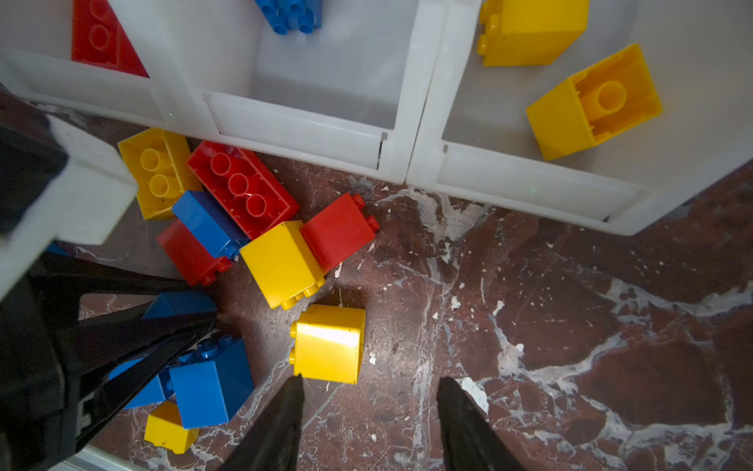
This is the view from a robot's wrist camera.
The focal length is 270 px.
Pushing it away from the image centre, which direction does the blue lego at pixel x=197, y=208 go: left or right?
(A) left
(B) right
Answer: A
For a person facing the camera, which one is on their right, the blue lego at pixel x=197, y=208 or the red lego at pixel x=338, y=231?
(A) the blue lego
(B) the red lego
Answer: A
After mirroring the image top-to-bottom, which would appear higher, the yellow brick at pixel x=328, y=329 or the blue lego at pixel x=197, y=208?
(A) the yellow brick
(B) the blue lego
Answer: A
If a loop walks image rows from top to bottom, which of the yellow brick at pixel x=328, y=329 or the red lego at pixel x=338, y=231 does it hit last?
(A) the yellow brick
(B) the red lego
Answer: A
